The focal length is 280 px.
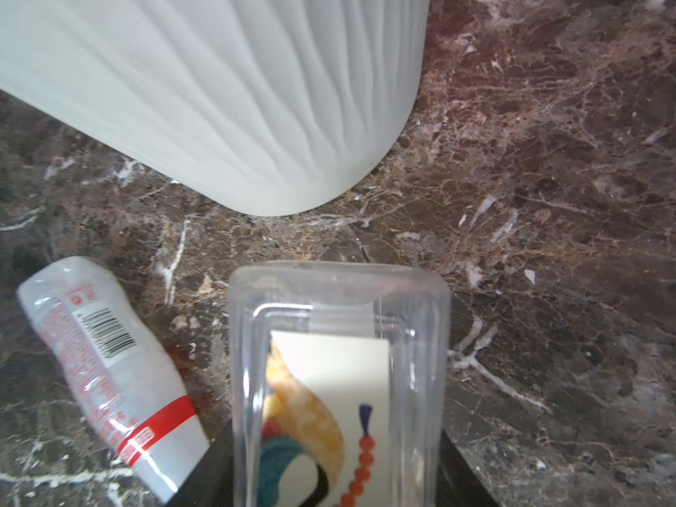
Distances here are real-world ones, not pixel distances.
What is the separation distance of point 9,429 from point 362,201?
1.222ft

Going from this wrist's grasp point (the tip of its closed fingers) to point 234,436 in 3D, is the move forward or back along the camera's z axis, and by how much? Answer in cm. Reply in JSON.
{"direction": "back", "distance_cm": 2.6}

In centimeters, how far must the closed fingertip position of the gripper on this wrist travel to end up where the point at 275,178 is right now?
12.2

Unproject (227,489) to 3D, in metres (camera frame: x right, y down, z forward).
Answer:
(-0.027, 0.053, 0.067)

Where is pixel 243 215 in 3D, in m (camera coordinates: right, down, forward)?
(-0.078, -0.029, 0.233)

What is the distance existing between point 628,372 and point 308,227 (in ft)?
0.666

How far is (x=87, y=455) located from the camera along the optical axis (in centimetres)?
22.2

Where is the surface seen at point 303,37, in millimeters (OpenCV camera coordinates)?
(-12, -69, 99)

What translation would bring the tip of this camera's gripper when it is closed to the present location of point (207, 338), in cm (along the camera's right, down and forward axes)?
(-10.0, 0.9, 12.4)

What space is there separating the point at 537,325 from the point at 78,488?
1.171 ft

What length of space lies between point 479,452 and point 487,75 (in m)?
0.229

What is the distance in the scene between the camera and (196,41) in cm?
8.3

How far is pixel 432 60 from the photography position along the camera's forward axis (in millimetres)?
221

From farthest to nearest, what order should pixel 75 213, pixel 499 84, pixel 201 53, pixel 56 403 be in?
pixel 75 213
pixel 56 403
pixel 499 84
pixel 201 53

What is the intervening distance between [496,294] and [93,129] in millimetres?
220

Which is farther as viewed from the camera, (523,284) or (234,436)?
(523,284)

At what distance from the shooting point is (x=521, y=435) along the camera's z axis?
0.159 meters

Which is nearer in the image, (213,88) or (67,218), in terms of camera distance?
(213,88)

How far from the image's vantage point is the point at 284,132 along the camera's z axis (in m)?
0.132

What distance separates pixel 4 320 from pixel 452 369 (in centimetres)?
42.4

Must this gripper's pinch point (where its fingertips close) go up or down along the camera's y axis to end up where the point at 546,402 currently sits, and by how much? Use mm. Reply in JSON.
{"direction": "down", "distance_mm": 24}

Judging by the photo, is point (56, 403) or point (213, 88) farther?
point (56, 403)

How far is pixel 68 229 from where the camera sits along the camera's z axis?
11.05 inches

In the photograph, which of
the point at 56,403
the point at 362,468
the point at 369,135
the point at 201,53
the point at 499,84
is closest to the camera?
the point at 362,468

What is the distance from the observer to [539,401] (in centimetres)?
16.1

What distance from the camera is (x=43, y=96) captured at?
9.4cm

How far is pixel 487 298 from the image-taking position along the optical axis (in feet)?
0.583
